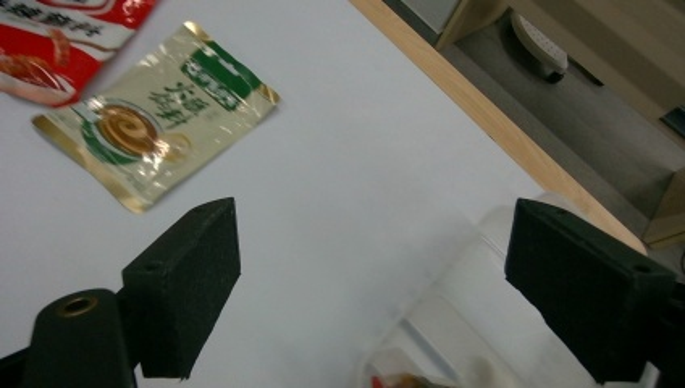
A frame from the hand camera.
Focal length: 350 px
<question>How far does the cream spouted pouch near (146, 131) extend at its longest, in centimetres?</question>
<answer>Approximately 17.3 centimetres</answer>
<question>Give me the depth of the cream spouted pouch near (146, 131). Measure in centimetres.</question>
<answer>Approximately 30.4 centimetres</answer>
